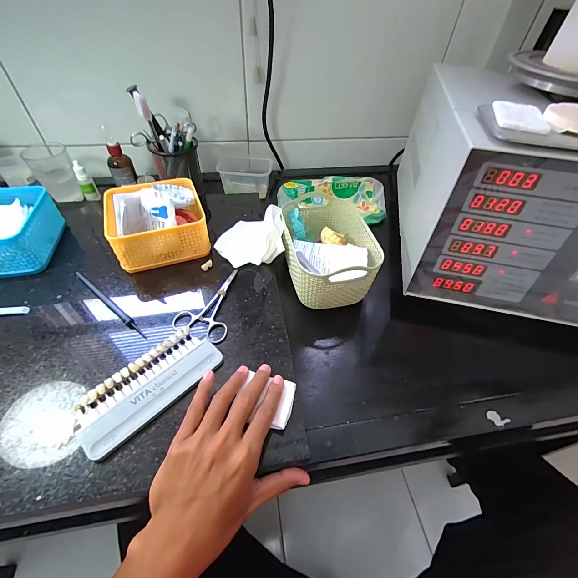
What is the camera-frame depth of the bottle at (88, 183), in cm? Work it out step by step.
Opposite edges: (75, 160), (94, 201)
Real size parallel to the image plane ≈ 8.5 cm
Apparent size = √((94 − 75)² + (201 − 160)²) = 45 px
Focal length ≈ 300 px
Distance from the camera = focal length × real size / apparent size = 300 × 8.5 / 45 = 56.7 cm
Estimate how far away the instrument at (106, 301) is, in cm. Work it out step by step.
Opposite edges: (77, 272), (146, 338)
Real size parallel to the image plane ≈ 12.6 cm
Apparent size = √((146 − 77)² + (338 − 272)²) = 95 px
Distance from the camera = focal length × real size / apparent size = 300 × 12.6 / 95 = 39.8 cm
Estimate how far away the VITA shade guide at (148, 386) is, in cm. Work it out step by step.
Opposite edges: (78, 443), (207, 339)
Real size parallel to the image plane ≈ 17.6 cm
Apparent size = √((207 − 78)² + (443 − 339)²) = 166 px
Distance from the camera = focal length × real size / apparent size = 300 × 17.6 / 166 = 31.8 cm
